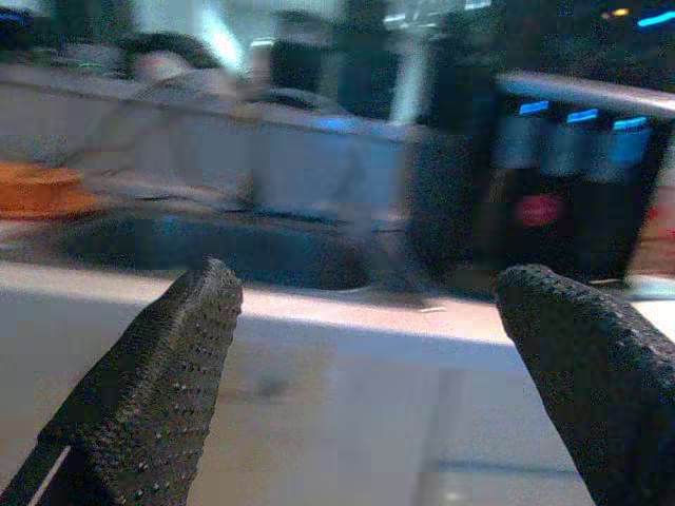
Distance of the spot at pixel <643, 130> from the lens? I need it in cm. Roughly is fine.
54 cm

Distance of the spot at pixel <142, 42> from the lens? I need it in cm. Roughly is fine.
84 cm

Distance of the spot at pixel <653, 330> from the lens? I need it in cm. Roughly is fine.
7 cm

Distance of the spot at pixel <208, 376> from the lens? I need it in cm. Roughly is fine.
8 cm

Distance of the spot at pixel <338, 327> from the lens? I need it in cm. Roughly is fine.
43 cm

